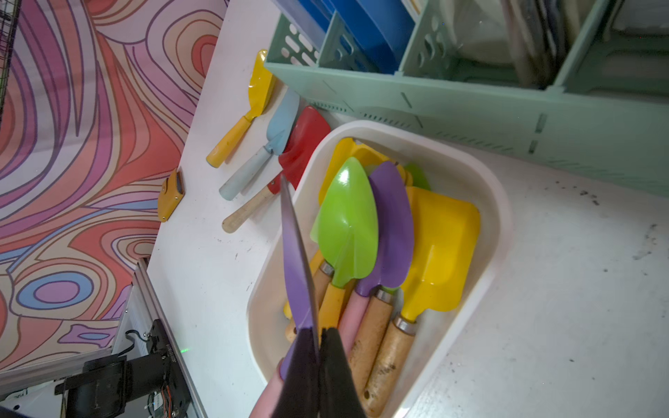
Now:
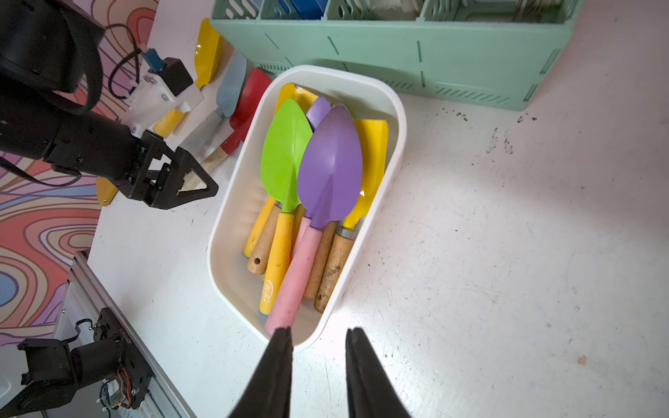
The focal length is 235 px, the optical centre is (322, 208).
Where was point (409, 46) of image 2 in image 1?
[523, 116]
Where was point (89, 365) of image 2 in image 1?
[138, 380]
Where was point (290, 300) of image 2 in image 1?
hidden
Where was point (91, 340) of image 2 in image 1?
[144, 350]
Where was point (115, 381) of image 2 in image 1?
[160, 396]
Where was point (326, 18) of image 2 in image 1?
[402, 73]
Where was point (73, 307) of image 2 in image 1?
[133, 309]
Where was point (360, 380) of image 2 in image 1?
on the gripper
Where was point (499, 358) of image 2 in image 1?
out of view
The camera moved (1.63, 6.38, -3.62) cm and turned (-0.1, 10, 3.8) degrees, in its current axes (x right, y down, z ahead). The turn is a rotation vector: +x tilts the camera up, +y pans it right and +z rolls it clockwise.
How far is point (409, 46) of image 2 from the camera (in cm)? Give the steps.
In image 1: (523, 116)
Lens distortion: small, but non-square pixels can throw off triangulation
Estimated depth ≈ 18.3 cm
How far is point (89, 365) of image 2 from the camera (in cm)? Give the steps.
In image 1: (138, 380)
Lens distortion: small, but non-square pixels can throw off triangulation
Estimated depth ≈ 39.0 cm
